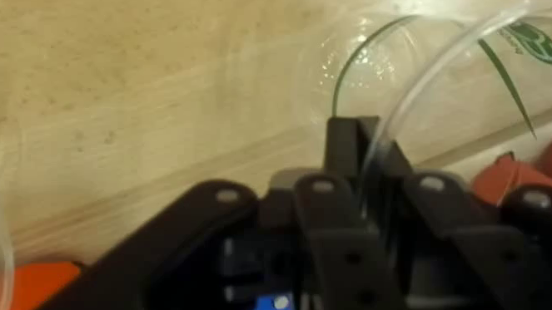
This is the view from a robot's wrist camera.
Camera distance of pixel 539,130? 30.4 cm
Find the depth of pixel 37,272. 26.0 cm
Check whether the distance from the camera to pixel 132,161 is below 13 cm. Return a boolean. False
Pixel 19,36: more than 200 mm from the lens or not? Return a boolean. True
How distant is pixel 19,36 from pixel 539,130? 24.5 cm
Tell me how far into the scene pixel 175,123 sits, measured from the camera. 26.7 cm
